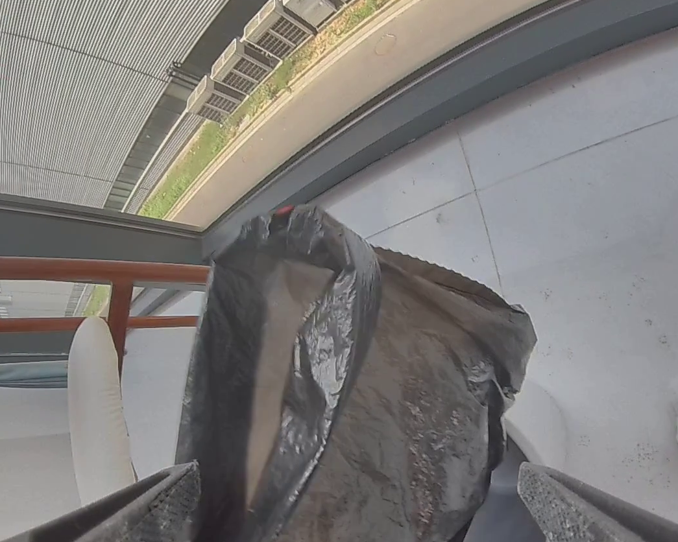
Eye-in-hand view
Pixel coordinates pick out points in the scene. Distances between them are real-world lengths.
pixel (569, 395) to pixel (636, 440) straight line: 4.2 inches.
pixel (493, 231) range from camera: 18.0 inches.
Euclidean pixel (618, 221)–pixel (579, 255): 2.6 inches.
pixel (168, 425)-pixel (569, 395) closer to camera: Pixel (569, 395).
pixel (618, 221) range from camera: 13.5 inches.
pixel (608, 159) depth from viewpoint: 14.0 inches.
